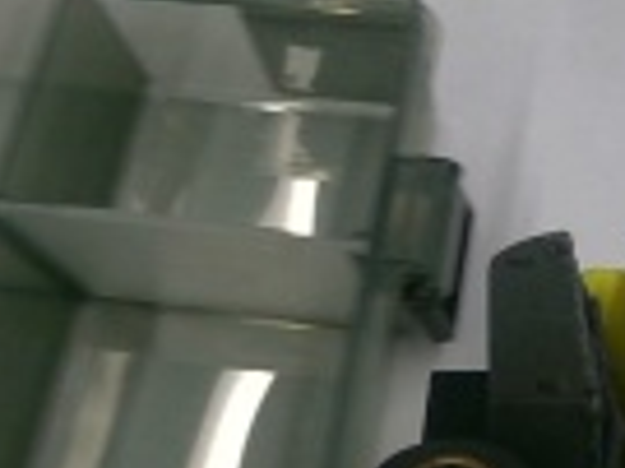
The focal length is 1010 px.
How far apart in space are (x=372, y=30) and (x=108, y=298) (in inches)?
2.94

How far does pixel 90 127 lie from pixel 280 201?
1.51 inches

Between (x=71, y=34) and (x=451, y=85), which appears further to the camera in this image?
(x=451, y=85)

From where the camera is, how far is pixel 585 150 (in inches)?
8.02

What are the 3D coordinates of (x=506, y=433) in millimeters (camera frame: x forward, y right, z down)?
(77, 15, 16)

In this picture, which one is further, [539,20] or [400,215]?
[539,20]

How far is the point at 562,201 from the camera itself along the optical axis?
0.201 meters

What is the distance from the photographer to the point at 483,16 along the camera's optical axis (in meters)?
0.222

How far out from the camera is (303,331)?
0.199 m

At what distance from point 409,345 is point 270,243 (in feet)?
0.143

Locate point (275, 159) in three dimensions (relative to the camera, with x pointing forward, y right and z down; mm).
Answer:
(216, -7, -15)

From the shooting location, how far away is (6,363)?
0.619ft

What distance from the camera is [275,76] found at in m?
0.211

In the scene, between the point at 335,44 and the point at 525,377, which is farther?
the point at 335,44

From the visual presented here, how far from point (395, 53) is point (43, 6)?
67 mm

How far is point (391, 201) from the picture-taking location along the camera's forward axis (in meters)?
0.166

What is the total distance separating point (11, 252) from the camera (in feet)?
0.611
